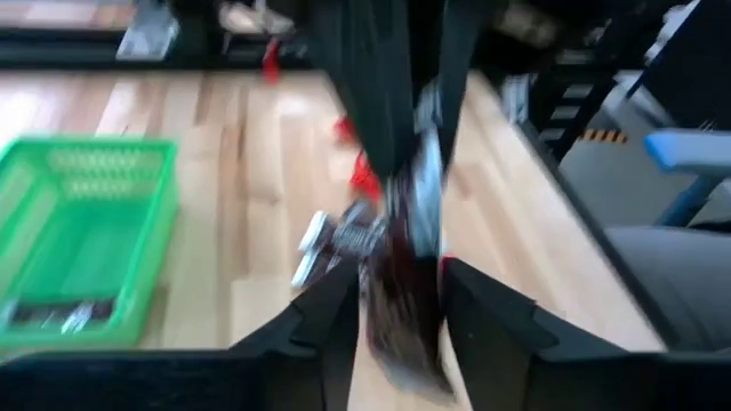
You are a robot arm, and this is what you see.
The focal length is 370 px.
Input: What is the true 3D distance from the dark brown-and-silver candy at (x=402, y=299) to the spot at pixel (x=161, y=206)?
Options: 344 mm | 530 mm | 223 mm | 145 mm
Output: 223 mm
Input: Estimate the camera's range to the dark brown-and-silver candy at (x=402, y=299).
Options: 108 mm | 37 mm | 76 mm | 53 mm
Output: 108 mm
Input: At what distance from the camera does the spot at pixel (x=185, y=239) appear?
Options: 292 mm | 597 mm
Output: 292 mm
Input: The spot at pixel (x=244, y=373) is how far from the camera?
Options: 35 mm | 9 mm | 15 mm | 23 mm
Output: 35 mm
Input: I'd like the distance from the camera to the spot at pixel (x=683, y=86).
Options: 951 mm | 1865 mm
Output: 1865 mm
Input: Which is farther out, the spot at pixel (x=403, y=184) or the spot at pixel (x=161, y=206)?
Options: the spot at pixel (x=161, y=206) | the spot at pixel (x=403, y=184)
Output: the spot at pixel (x=161, y=206)
